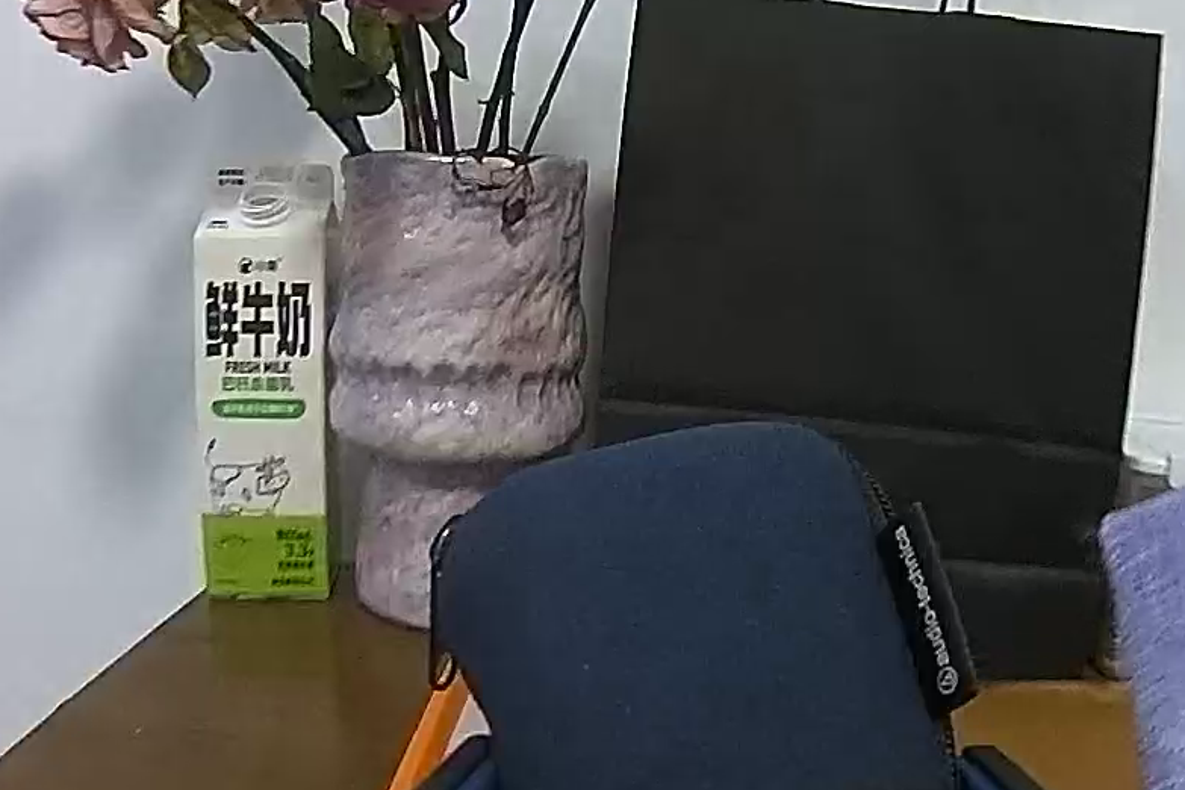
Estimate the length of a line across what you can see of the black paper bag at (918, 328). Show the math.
Physical size ≈ 25.1 cm
Endpoints: (607, 296), (1130, 351)
Size in pixels = √((1130 - 607)² + (351 - 296)²) = 526 px
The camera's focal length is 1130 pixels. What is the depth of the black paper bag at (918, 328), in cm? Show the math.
Distance from the camera = focal length × physical size / size in pixels = 1130 × 25.1 / 526 = 53.9 cm
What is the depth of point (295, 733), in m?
0.454
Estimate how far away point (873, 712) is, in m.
0.136
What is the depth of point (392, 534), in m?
0.568
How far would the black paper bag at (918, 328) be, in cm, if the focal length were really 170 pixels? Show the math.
Distance from the camera = focal length × physical size / size in pixels = 170 × 25.1 / 526 = 8.1 cm
